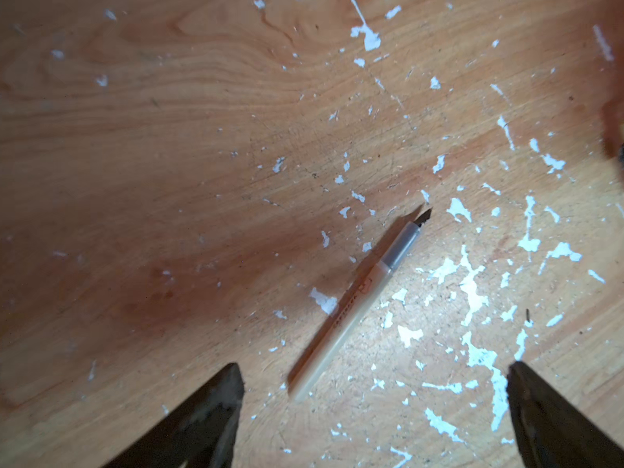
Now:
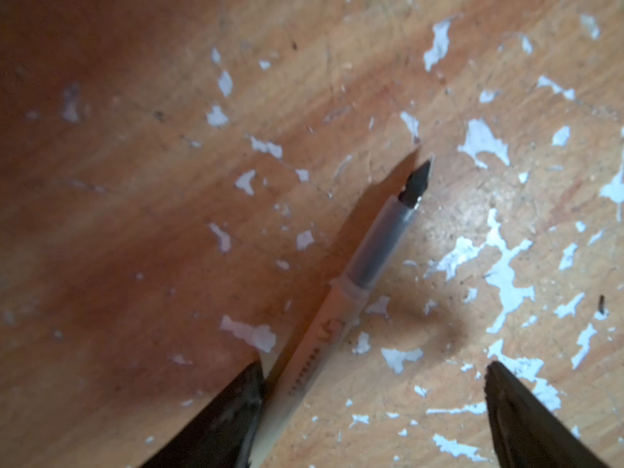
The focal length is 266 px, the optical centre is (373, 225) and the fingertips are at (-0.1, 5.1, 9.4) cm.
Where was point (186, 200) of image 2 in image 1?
[314, 216]
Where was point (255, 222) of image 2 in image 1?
[344, 233]
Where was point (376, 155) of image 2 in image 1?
[407, 208]
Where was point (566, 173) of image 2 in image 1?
[499, 231]
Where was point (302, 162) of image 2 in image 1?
[373, 206]
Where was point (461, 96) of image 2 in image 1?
[448, 186]
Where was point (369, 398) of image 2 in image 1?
[387, 366]
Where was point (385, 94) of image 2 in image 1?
[415, 180]
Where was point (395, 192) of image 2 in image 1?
[412, 220]
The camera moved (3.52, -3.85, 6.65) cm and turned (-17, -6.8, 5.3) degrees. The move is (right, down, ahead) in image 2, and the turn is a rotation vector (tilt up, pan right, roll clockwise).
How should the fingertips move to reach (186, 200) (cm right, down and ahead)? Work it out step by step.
Same point in image 1: (314, 216)
Lens distortion: small
Without the rotation = (314, 216) rotated by (17, 6.8, -5.3) degrees = (340, 139)
Shift in x = 340 - 186 = 154 px
Pixels from centre = 340 - 373 = -33 px
Depth = (focal length * move right - pixels from centre * move ahead) / shift = (266 * 3.52 - (-33) * 6.65) / 154 = (936.32 - (-219.45)) / 154 = 1155.77 / 154 = 7.5 cm
Right of the camera = (x - centre x) * depth / focal length = (186 - 373) * 7.5 / 266 = -5.3 cm
Down from the camera = (y - centre y) * depth / focal length = (200 - 225) * 7.5 / 266 = -0.7 cm
Offset = (right, down, depth) - fingertips = (-5.3, -0.7, 7.5) - (-0.1, 5.1, 9.4) = (-5.2, -5.8, -1.9) cm
Would closing now pinch that exact spot? no
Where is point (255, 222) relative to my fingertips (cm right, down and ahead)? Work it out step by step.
Same point in image 1: (344, 233)
Lens distortion: small
Without the rotation = (344, 233) rotated by (17, 6.8, -5.3) degrees = (373, 154)
Shift in x = 373 - 255 = 118 px
Pixels from centre = 373 - 373 = 0 px
Depth = (focal length * move right - pixels from centre * move ahead) / shift = (266 * 3.52 - 0 * 6.65) / 118 = (936.32 - 0) / 118 = 936.32 / 118 = 7.9 cm
Right of the camera = (x - centre x) * depth / focal length = (255 - 373) * 7.9 / 266 = -3.5 cm
Down from the camera = (y - centre y) * depth / focal length = (222 - 225) * 7.9 / 266 = -0.1 cm
Offset = (right, down, depth) - fingertips = (-3.5, -0.1, 7.9) - (-0.1, 5.1, 9.4) = (-3.4, -5.2, -1.5) cm
Would closing now pinch that exact spot? no
